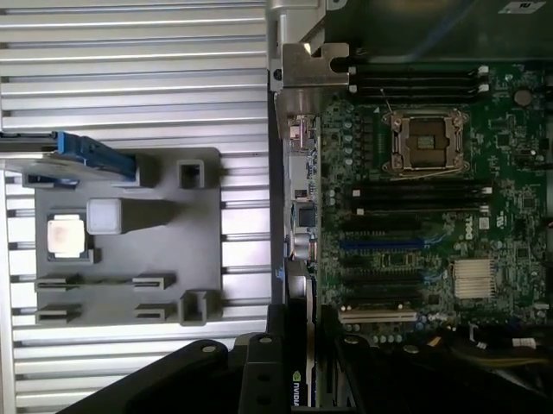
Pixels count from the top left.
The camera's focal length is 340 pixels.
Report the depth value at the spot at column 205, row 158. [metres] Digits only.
0.404

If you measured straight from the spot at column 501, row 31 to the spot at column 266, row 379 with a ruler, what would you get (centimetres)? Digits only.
38.4

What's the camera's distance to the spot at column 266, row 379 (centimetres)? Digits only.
9.0

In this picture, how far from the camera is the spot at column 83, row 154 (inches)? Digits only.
10.3

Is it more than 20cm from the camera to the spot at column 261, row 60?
Yep

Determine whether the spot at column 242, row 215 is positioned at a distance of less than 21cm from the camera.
Nope

